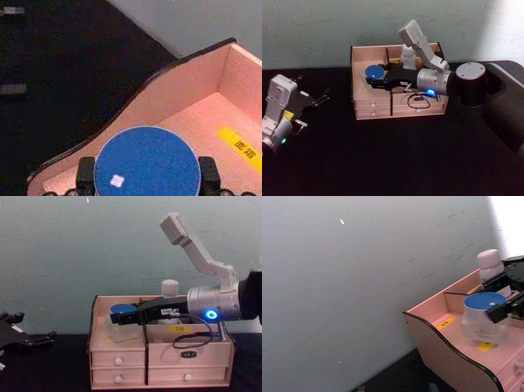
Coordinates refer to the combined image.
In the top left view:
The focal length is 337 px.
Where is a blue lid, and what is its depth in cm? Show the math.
Location: (148, 175)
Edges: (94, 176), (199, 176)
Apparent size = 199 - 94 = 105 px
True size ≈ 4.7 cm
Depth = focal length × true size / apparent size = 337 × 4.7 / 105 = 15.1 cm
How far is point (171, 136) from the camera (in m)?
0.158
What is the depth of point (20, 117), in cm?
38.3
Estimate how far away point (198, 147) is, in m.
0.259
